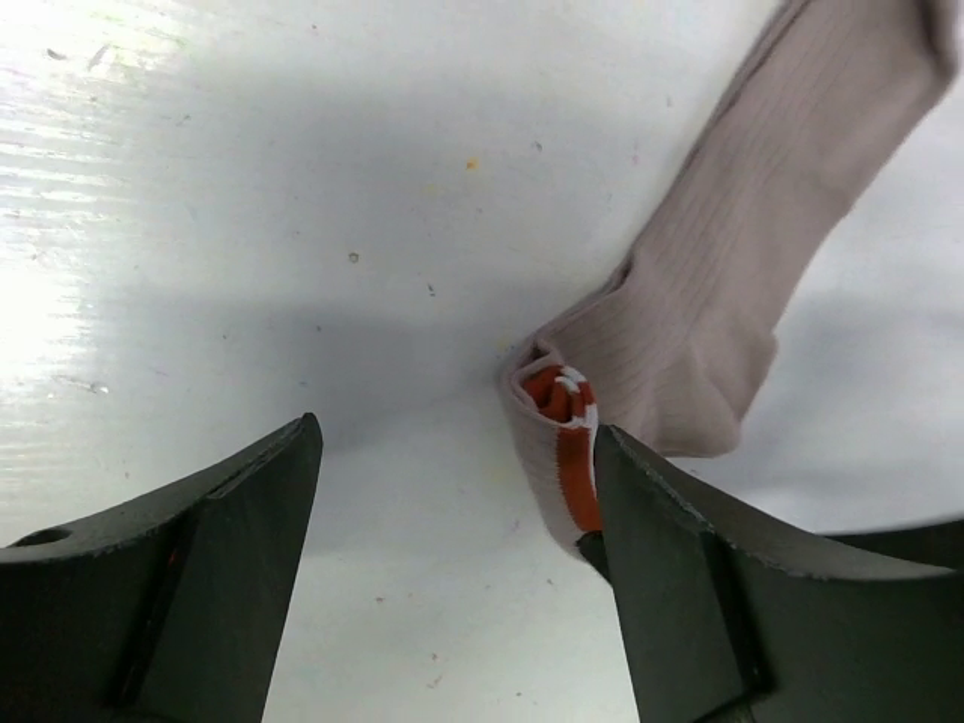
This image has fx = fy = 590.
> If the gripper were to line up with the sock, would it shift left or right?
right
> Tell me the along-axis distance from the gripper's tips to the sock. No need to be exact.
7 cm
